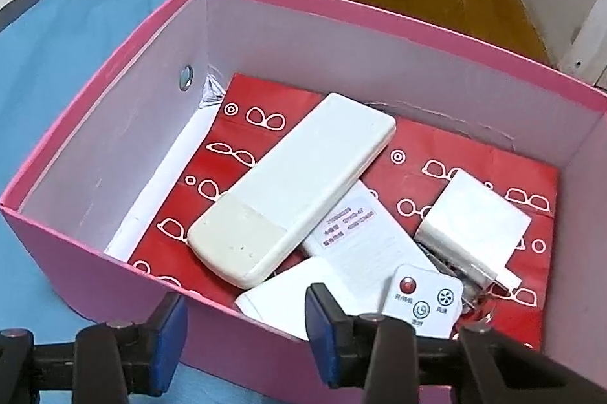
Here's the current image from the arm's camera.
Operator: Starting at the small fan remote seen at <424, 300> in the picture, which direction, left or right, leads horizontally to the long white remote seen at <295, 189>?
Robot: left
Operator: Pick the item nearer the photo's right edge: the long white remote seen at <295, 189> or the white charger?
Robot: the white charger
Operator: With the camera turning leftward, would whatever is at the centre of the current view leave the shot earlier or later than the white charger?
Robot: later
